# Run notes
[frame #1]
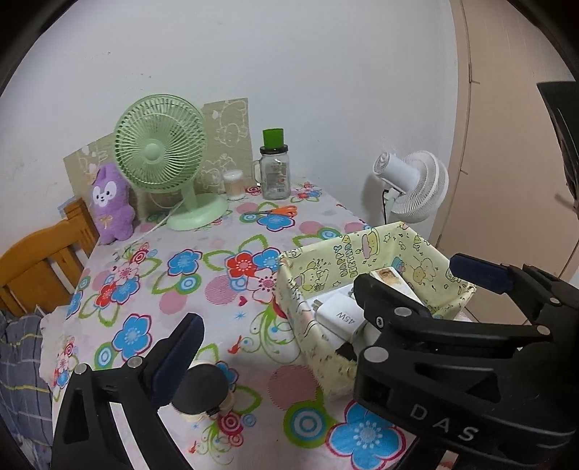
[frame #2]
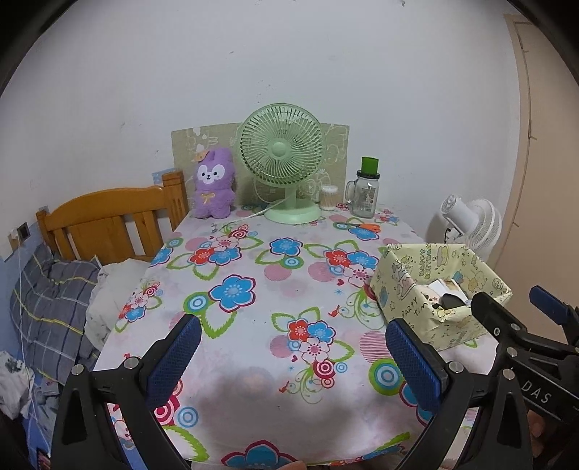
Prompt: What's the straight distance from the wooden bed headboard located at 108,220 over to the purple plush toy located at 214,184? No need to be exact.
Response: about 52 cm

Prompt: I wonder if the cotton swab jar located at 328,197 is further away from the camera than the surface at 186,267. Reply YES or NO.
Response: YES

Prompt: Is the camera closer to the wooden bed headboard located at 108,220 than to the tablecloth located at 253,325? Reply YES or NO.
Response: NO

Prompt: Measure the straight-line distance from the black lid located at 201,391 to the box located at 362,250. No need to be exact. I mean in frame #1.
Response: about 27 cm

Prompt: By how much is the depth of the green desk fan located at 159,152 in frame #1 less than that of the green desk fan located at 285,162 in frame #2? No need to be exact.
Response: 16 cm

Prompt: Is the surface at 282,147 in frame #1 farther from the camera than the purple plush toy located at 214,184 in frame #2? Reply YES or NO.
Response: NO

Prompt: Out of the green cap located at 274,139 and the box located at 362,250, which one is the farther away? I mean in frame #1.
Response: the green cap

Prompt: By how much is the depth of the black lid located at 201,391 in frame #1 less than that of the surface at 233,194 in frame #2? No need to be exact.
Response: 46 cm

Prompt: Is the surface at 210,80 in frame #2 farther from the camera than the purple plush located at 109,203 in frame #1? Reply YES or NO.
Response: YES

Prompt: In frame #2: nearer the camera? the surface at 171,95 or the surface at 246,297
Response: the surface at 246,297

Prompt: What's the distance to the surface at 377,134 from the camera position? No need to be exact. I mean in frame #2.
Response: about 66 cm

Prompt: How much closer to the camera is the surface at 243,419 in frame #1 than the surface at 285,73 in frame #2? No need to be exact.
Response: 34 cm

